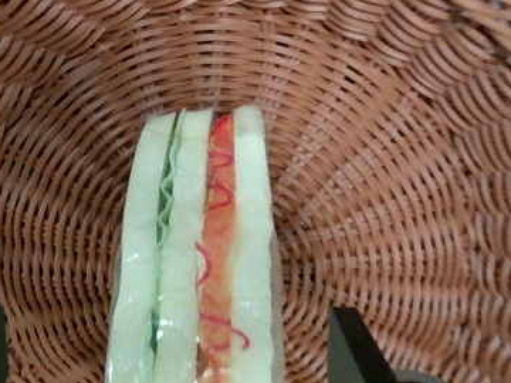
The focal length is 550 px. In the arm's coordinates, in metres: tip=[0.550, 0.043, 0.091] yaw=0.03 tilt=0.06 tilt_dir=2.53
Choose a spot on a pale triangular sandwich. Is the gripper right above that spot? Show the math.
Pale triangular sandwich: at (195, 288)
Spot straight below the gripper: (173, 308)
Offset right in the picture ~ 0.006 m
Offset up in the picture ~ 0.005 m
Picture right, in the arm's axes = (cos(yaw), sin(yaw)) = (cos(0.03), sin(0.03)) = (1.000, 0.030)
Picture up, in the arm's axes = (-sin(yaw), cos(yaw)) = (-0.030, 1.000)
Move = offset right * picture right + offset up * picture up = 0.006 * (1.000, 0.030) + 0.005 * (-0.030, 1.000) = (0.006, 0.005) m
Goal = tip + move = (0.550, 0.043) + (0.006, 0.005) = (0.556, 0.048) m
Distance to move = sqrt(0.006**2 + 0.005**2) = 0.008 m
Lined up (within 0.02 m)? 0.008 < 0.02, so yes
